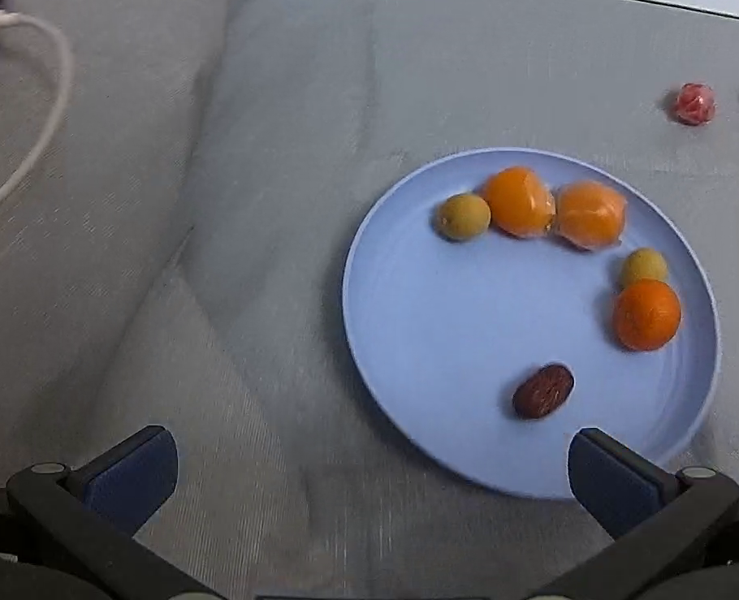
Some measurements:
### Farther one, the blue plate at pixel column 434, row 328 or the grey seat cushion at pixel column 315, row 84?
the grey seat cushion

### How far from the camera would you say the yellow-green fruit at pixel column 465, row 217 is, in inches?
12.6 inches

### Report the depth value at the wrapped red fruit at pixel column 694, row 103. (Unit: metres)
0.379 metres

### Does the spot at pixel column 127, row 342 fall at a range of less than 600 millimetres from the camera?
yes

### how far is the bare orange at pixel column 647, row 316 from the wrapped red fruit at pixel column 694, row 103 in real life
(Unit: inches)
8.0 inches

